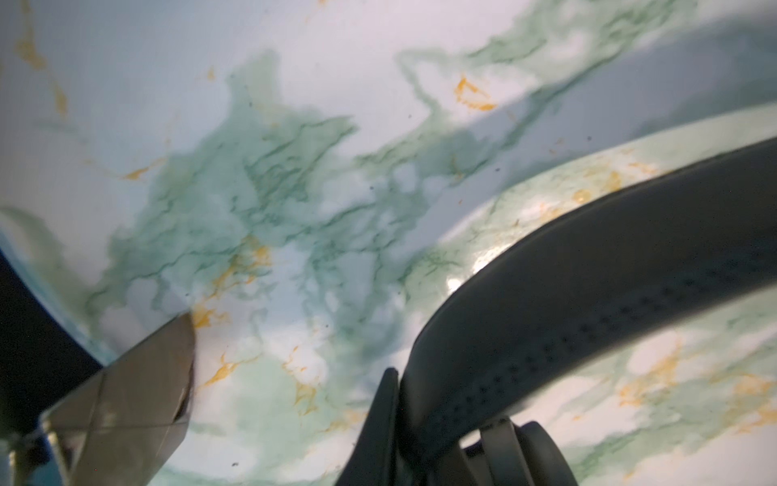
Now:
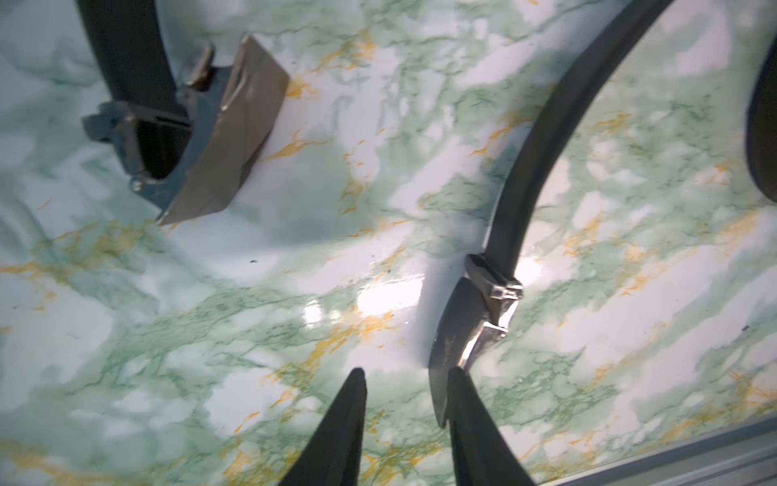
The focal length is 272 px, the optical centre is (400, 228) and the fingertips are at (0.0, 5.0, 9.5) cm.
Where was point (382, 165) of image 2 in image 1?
[329, 363]
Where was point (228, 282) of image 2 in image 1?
[220, 481]
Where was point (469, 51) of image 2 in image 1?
[398, 212]
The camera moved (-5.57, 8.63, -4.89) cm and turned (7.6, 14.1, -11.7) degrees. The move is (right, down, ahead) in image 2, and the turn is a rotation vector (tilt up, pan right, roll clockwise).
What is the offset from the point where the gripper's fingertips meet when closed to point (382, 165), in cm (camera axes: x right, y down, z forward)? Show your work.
In image 1: (329, 363)
Lens distortion: small
Corrected for the turn = (329, 363) rotated by (-7.6, -14.1, 11.7) degrees = (204, 403)
Disparity in y = 403 − 165 = 238 px
Pixels from centre = 403 − 228 = 175 px
Depth = (focal length × move down − pixels from centre × move ahead) / disparity = (272 × 8.63 − 175 × (-4.89)) / 238 = (2347.36 − (-855.75)) / 238 = 3203.11 / 238 = 13.5 cm
Right of the camera = (x − centre x) × depth / focal length = (382 − 400) × 13.5 / 272 = -0.9 cm
Down from the camera = (y − centre y) × depth / focal length = (165 − 228) × 13.5 / 272 = -3.1 cm
From the fingertips = (right, down, depth) − fingertips = (-0.9, -3.1, 13.5) − (0.0, 5.0, 9.5) = (-0.9, -8.1, 4.0) cm
Would the fingertips close on that exact spot? no
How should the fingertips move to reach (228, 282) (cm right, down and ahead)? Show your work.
In image 1: (220, 481)
Lens distortion: small
Corrected for the turn = (220, 481) rotated by (-7.6, -14.1, 11.7) degrees = (-30, 581)
Disparity in y = 581 − 282 = 299 px
Pixels from centre = 581 − 228 = 353 px
Depth = (focal length × move down − pixels from centre × move ahead) / disparity = (272 × 8.63 − 353 × (-4.89)) / 299 = (2347.36 − (-1726.17)) / 299 = 4073.53 / 299 = 13.6 cm
Right of the camera ≈ -8.7 cm
Down from the camera ≈ 2.5 cm
From the fingertips = (right, down, depth) − fingertips = (-8.7, 2.5, 13.6) − (0.0, 5.0, 9.5) = (-8.7, -2.5, 4.1) cm
Would the fingertips close on that exact spot? no
